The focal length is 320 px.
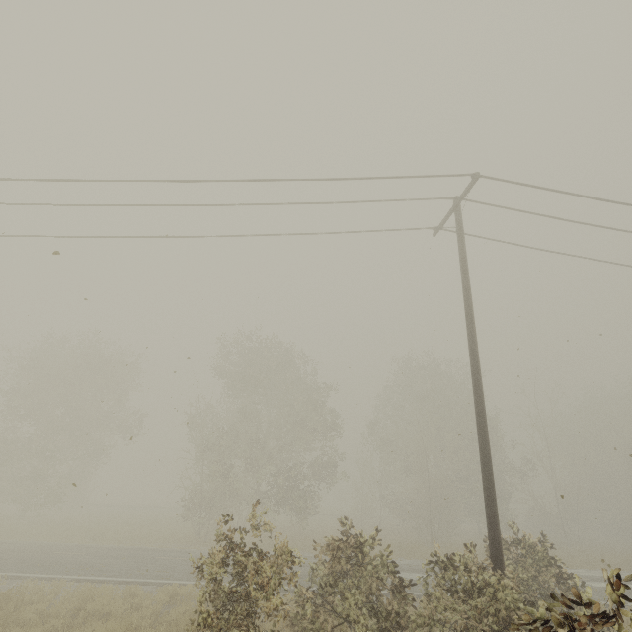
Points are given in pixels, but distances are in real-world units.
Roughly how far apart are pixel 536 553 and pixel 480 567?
3.92 metres

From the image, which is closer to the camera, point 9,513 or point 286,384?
point 286,384

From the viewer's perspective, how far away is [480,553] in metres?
21.8

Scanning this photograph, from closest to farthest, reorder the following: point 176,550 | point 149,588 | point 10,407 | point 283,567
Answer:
point 283,567 < point 149,588 < point 176,550 < point 10,407

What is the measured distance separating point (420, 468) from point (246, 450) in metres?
14.1

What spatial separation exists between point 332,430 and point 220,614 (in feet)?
72.6

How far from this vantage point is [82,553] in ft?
51.0

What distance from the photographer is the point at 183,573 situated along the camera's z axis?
43.6 ft

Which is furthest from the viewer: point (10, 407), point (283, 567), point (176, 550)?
point (10, 407)

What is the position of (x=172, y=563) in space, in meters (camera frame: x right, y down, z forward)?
(-6.64, 11.43, 14.60)

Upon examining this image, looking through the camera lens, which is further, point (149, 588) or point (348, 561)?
point (149, 588)

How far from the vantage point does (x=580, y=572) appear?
57.2 feet

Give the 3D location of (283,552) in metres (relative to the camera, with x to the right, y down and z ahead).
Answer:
(-0.52, 3.80, 5.07)

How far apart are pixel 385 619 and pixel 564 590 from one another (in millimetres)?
5637

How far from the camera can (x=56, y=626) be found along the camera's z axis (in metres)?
8.23

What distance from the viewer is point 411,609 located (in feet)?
34.9

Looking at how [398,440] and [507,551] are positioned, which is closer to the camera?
[507,551]

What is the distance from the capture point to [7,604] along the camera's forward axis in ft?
29.2

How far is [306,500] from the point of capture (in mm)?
22406

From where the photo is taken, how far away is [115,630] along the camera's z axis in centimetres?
774
